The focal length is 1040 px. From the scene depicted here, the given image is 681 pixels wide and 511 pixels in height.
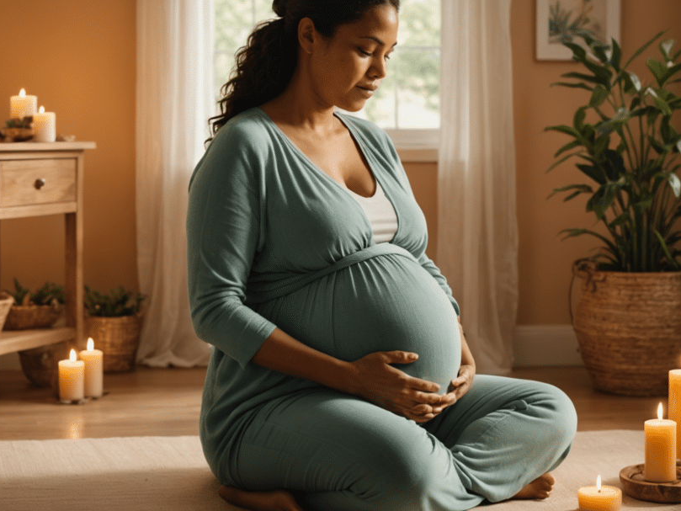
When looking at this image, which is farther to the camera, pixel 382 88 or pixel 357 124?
pixel 382 88

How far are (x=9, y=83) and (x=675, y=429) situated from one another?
9.01ft

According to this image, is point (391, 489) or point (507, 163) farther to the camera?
point (507, 163)

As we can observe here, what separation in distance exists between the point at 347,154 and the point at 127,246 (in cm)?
198

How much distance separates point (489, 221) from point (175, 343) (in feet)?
4.18

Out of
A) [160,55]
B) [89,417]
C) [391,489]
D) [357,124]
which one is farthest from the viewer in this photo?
[160,55]

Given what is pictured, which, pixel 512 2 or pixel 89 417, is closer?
pixel 89 417

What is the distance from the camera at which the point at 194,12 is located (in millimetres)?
3864

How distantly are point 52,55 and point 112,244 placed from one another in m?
0.75

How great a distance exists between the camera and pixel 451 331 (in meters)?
2.09

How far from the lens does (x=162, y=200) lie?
3897 mm

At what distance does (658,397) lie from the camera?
11.6 feet

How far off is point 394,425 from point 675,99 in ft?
6.63

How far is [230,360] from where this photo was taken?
2.14 meters

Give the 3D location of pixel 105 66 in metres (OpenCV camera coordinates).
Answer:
(-0.90, -0.72, 3.94)

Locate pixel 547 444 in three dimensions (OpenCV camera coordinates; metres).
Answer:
(0.42, 0.38, 2.15)

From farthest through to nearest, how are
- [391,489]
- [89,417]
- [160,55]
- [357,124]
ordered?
[160,55]
[89,417]
[357,124]
[391,489]

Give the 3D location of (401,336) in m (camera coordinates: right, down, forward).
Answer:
(0.12, 0.15, 2.00)

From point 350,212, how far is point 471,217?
1921 millimetres

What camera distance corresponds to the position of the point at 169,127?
3.88 m

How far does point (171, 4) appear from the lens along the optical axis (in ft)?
12.6

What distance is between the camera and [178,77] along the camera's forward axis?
12.7ft

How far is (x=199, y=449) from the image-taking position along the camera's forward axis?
2698 mm
